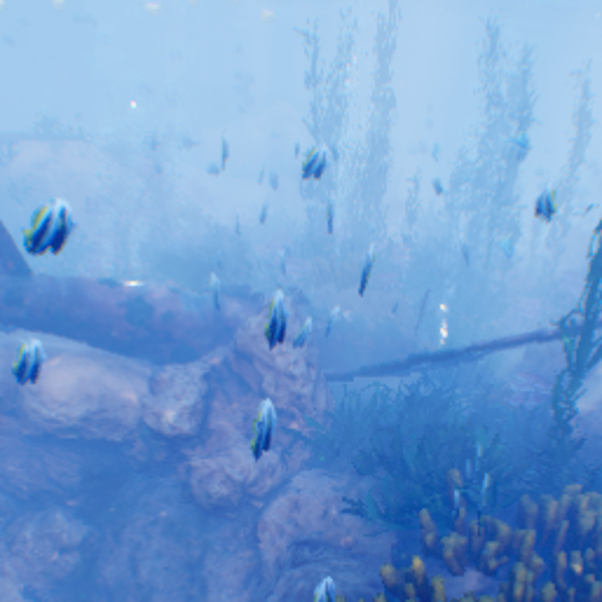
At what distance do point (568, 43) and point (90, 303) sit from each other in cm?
5920

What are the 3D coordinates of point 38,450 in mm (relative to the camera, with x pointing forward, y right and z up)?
(13466, -4691, -2793)

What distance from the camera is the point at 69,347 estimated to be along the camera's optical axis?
14632 mm

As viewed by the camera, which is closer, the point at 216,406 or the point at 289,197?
the point at 216,406

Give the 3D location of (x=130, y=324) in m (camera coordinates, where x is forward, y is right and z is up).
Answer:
(13.45, -2.95, -0.55)

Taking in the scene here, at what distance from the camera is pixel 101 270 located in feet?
74.8

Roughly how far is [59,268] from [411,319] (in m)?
10.8

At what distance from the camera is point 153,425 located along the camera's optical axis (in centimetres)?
1115

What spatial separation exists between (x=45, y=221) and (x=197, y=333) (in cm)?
791

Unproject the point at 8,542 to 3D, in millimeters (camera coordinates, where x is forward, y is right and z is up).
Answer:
(12700, -5074, -4250)

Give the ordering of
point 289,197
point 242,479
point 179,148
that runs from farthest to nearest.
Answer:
point 289,197, point 179,148, point 242,479

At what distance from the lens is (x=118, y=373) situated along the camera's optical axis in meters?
13.0

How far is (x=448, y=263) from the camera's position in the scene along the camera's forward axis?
28.1 meters

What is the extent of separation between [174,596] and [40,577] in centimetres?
267

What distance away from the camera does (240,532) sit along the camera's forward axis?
1155 centimetres

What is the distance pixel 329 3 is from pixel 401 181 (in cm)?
1676

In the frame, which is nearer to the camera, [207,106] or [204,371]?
[204,371]

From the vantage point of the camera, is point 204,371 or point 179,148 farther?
point 179,148

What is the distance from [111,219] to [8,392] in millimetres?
15686

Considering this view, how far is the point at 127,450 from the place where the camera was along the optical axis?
12.8 meters

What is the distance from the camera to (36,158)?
28.9m

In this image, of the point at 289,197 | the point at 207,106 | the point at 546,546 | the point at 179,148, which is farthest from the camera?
the point at 207,106

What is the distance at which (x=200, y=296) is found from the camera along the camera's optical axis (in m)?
14.4
